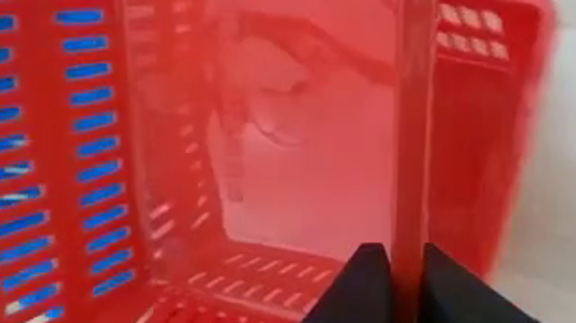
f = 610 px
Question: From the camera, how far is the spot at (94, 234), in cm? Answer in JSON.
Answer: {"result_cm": 17.0}

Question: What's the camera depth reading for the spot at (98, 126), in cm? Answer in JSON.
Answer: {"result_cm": 16.6}

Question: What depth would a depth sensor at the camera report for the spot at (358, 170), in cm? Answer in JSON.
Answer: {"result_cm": 15.4}

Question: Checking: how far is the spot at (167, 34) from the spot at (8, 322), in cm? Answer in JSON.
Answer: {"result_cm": 8.1}

